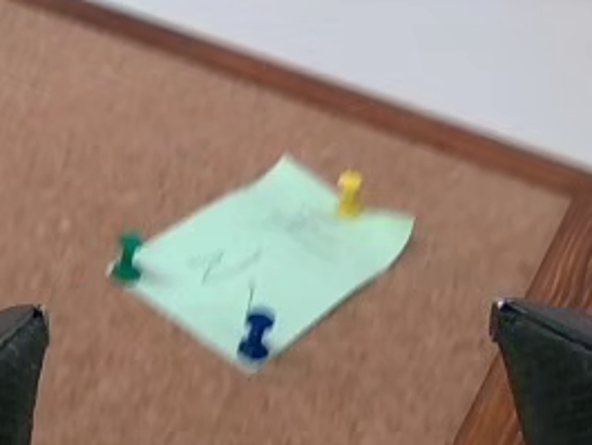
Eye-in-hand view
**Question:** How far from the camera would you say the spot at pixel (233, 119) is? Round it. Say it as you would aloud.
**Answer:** Twenty-nine centimetres.

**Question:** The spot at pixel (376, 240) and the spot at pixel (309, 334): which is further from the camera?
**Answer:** The spot at pixel (376, 240).

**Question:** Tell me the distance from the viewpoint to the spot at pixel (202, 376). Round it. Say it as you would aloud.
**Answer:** Twenty centimetres.

